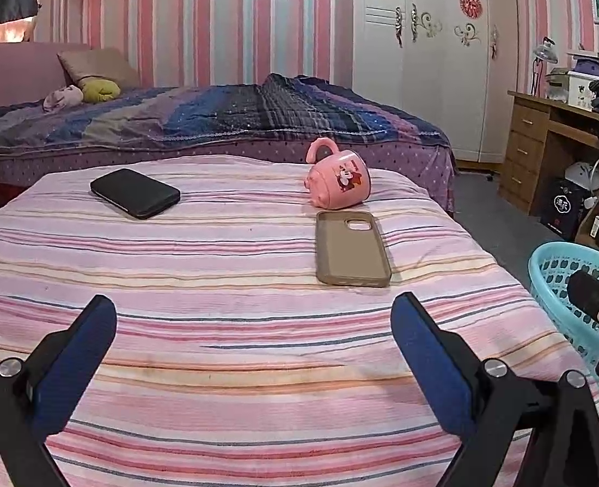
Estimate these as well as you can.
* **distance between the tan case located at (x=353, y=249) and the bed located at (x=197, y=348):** 20.8 cm.
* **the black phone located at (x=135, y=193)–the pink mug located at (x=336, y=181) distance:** 29.0 cm.
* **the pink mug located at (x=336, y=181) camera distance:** 44.4 cm.
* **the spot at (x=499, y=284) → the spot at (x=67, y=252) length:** 48.6 cm.
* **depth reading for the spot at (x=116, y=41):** 229.4 cm.
